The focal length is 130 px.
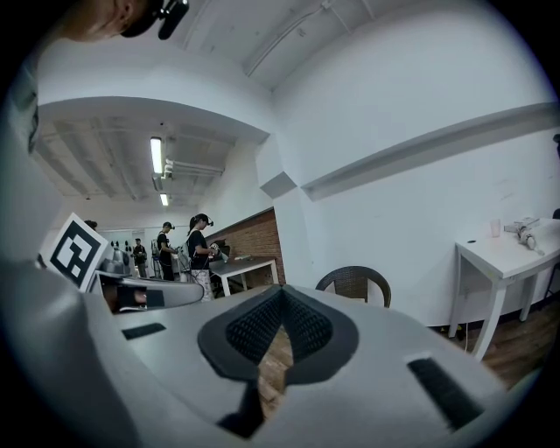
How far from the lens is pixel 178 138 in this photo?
1925 millimetres

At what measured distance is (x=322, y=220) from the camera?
4.143ft

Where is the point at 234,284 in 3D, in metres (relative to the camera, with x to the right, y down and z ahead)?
(-1.147, 1.617, 2.931)

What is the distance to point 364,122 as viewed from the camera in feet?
2.47

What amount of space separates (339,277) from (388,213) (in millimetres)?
643

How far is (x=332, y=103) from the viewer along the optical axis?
90.5 cm

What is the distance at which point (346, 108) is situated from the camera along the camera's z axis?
826mm

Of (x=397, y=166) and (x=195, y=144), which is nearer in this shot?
(x=397, y=166)

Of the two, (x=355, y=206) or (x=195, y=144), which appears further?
(x=195, y=144)

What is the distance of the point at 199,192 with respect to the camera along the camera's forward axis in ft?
14.96

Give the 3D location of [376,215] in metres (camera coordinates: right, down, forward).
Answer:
(0.749, -0.027, 0.893)

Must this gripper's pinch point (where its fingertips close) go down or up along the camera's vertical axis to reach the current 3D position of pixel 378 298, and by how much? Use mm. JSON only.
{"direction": "down", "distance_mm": 581}

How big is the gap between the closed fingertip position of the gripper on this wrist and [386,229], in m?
1.09

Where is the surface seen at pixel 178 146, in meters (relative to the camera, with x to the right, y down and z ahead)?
(-2.122, -1.514, 2.125)

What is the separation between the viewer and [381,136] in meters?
0.69

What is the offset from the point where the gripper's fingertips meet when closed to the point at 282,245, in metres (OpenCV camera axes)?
(0.023, 0.242, 1.343)

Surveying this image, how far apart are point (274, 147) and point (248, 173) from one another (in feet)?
3.26

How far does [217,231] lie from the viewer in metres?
3.45

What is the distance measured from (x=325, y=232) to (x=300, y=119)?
1203 millimetres

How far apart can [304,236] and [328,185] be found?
54.8 cm

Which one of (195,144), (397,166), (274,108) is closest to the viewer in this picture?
(397,166)

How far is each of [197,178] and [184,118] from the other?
130.86 inches

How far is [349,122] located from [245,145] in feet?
6.26

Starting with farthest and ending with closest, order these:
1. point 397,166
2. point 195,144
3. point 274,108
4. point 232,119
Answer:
point 195,144 > point 274,108 > point 232,119 > point 397,166

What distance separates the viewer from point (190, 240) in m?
1.57

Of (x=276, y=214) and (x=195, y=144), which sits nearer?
(x=276, y=214)

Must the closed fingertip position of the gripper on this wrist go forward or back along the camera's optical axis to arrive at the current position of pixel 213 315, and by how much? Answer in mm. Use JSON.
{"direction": "back", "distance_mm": 52}
